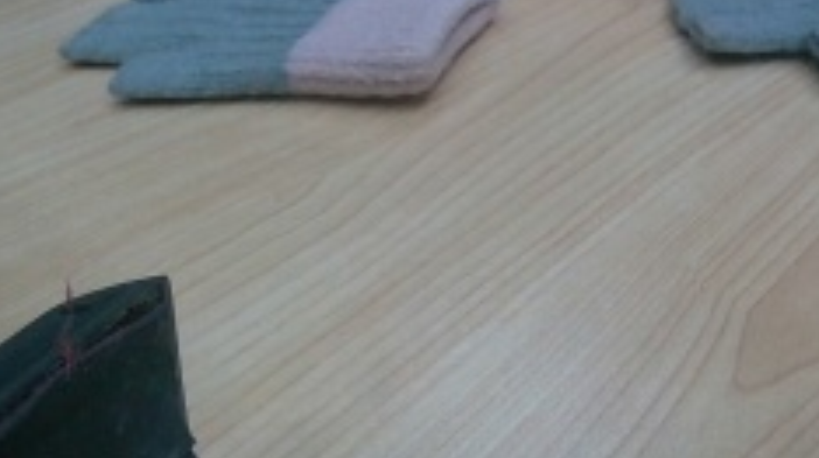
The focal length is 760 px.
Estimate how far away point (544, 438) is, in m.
0.15
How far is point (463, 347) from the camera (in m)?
0.17
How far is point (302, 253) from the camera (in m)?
0.20
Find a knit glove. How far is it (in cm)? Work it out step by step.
Pixel: (253, 29)
Edges: (78, 33), (484, 27)
Size in the image = sqrt((484 - 78)**2 + (33 - 27)**2) = 406 px
Physical size ~ 15.8 cm
Distance = focal length * physical size / size in the image = 760 * 15.8 / 406 = 29.6 cm
